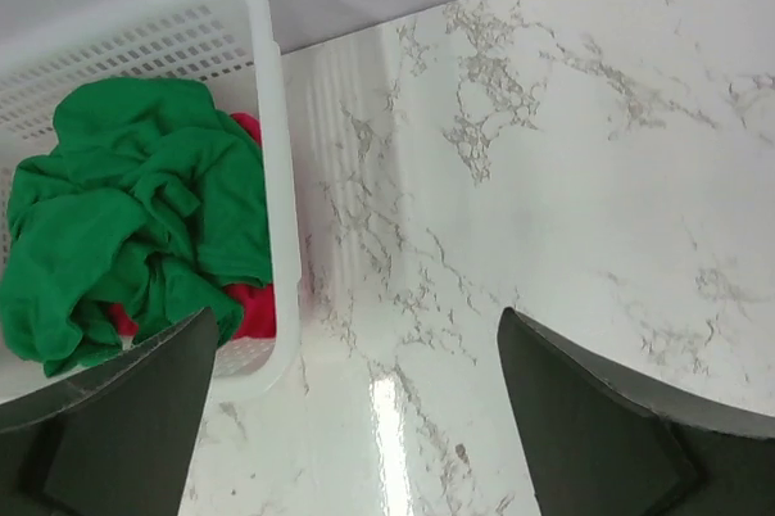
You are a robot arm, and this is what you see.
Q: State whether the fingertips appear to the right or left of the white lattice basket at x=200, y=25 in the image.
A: right
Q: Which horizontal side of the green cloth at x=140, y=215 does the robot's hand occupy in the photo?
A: right
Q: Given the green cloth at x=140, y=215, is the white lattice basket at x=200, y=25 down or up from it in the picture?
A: up
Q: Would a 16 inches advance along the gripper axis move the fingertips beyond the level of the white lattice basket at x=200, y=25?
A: Yes.
